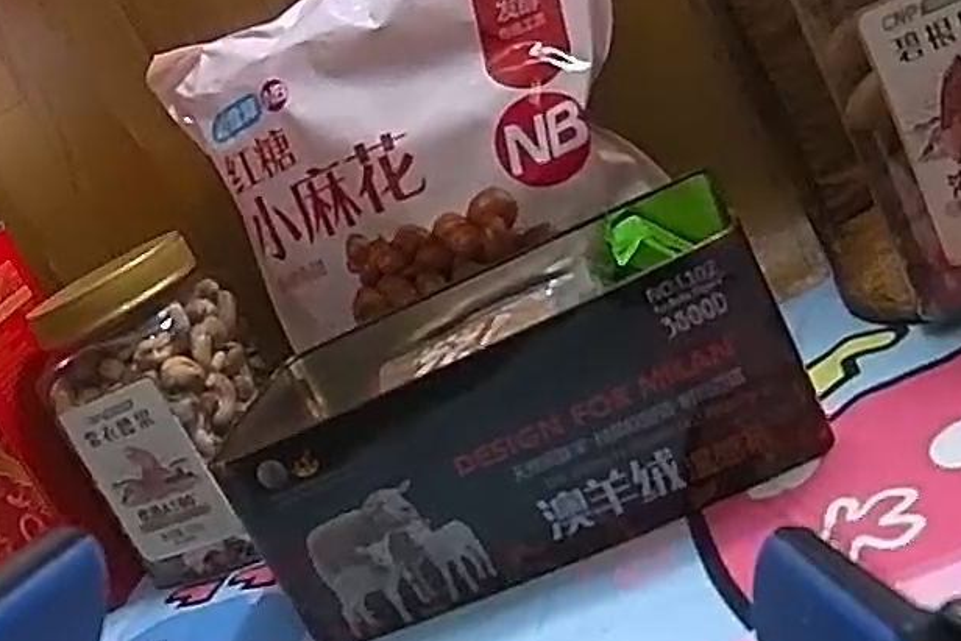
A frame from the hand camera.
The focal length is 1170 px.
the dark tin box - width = 199 mm.
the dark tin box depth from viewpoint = 376 mm.
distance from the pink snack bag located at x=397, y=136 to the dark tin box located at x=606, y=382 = 193 mm.
